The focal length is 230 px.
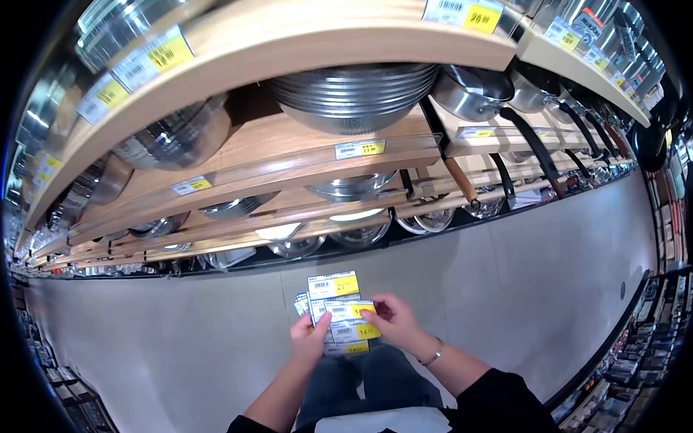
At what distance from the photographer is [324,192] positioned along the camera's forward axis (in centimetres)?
55.0

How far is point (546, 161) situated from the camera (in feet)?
0.723

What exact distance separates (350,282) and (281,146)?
25.4cm

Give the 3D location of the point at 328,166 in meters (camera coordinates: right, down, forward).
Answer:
(-0.029, -0.080, 0.361)

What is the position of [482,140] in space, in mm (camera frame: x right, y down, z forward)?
(251, -141, 356)

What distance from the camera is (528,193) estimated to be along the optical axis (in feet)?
3.322

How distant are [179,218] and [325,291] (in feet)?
1.692

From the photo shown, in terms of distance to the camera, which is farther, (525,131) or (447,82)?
(447,82)

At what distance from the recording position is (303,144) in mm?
373

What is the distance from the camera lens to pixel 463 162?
2.009 feet

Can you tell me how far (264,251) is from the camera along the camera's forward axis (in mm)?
1008

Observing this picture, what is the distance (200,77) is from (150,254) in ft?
3.333

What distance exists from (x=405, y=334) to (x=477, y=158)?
581mm

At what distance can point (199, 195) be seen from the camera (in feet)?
1.139

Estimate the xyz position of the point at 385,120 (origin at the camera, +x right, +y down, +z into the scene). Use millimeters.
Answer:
(60, -147, 327)

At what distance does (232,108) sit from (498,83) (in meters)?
0.529

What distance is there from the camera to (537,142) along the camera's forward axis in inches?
9.12

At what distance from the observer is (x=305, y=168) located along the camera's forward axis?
359mm

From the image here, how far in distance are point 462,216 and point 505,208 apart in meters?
0.333
